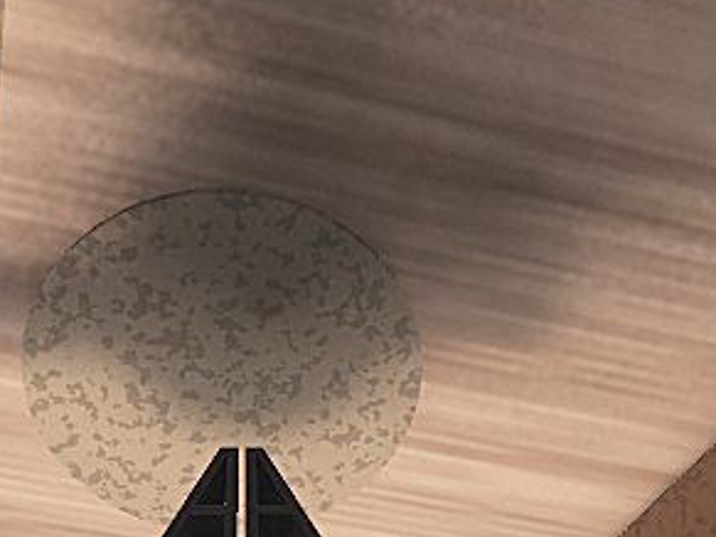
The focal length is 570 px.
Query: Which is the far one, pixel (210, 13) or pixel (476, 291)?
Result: pixel (476, 291)
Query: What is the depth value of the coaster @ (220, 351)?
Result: 11.9 centimetres
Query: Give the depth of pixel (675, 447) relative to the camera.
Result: 15.6 centimetres
